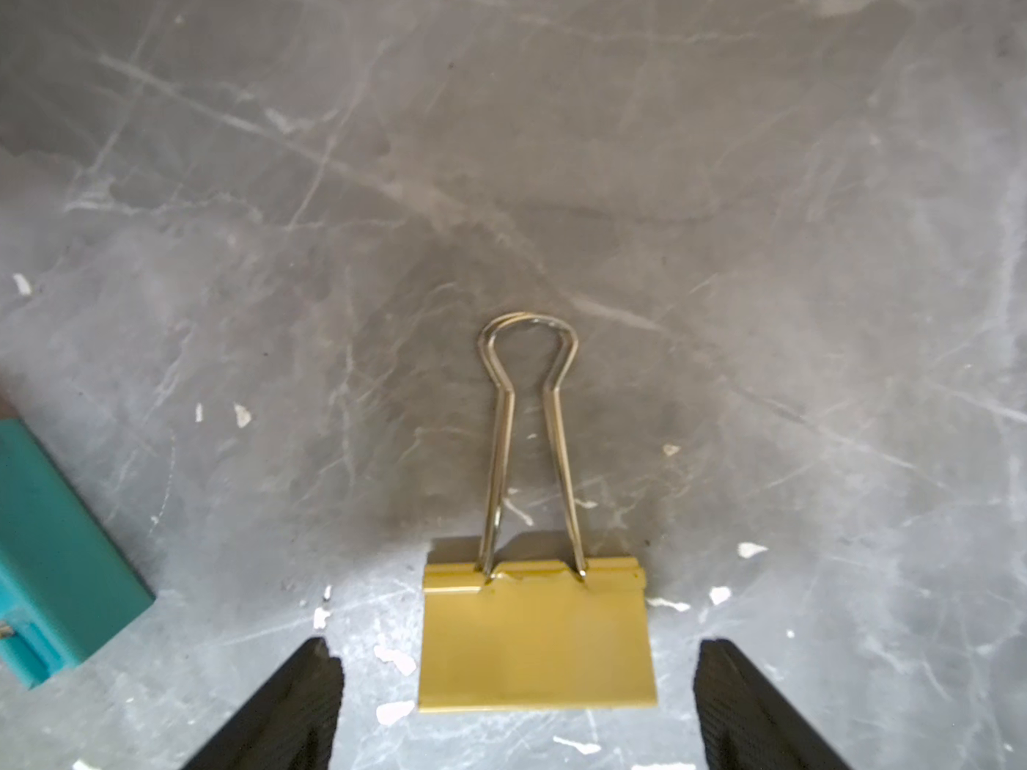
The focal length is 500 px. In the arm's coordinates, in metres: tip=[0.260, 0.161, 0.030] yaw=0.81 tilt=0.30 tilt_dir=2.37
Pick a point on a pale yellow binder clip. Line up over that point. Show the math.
Pale yellow binder clip: at (535, 639)
Where the gripper would land: (511, 606)
Gap right in the picture: about 0.006 m
Gap up in the picture: about -0.006 m
Picture right, in the arm's axes = (cos(yaw), sin(yaw)) = (cos(0.81), sin(0.81)) = (0.689, 0.724)
Picture up, in the arm's axes = (-sin(yaw), cos(yaw)) = (-0.724, 0.689)
Move = gap right * picture right + gap up * picture up = 0.006 * (0.689, 0.724) + (-0.006) * (-0.724, 0.689) = (0.008, 0.000) m
Goal = tip + move = (0.260, 0.161) + (0.008, 0.000) = (0.268, 0.161) m
Length of the move = sqrt(0.008^2 + 0.000^2) = 0.008 m
Lined up before the move (within 0.02 m)? 0.008 < 0.02, so yes
